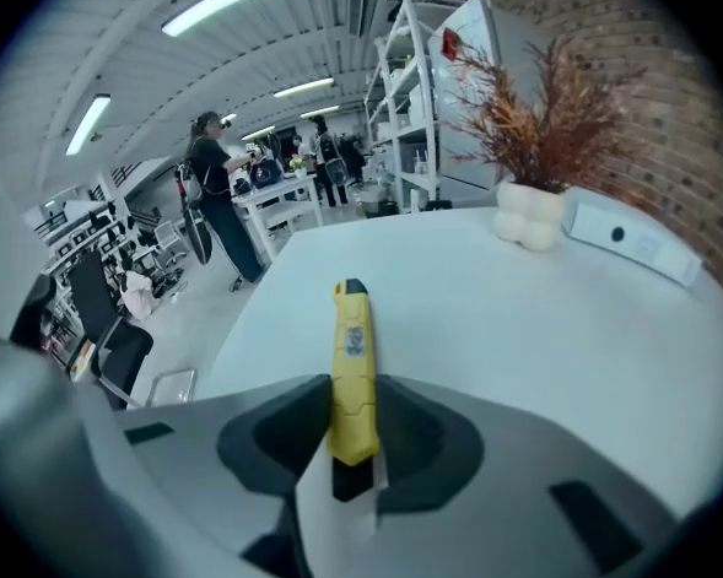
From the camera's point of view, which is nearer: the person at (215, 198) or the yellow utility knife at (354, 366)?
the yellow utility knife

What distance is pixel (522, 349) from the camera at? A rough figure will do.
around 12 cm

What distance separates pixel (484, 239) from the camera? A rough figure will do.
around 24 cm

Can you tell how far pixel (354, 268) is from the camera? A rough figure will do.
around 24 cm

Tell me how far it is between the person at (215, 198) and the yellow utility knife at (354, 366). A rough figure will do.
around 171 cm

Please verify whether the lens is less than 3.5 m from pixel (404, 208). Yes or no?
yes

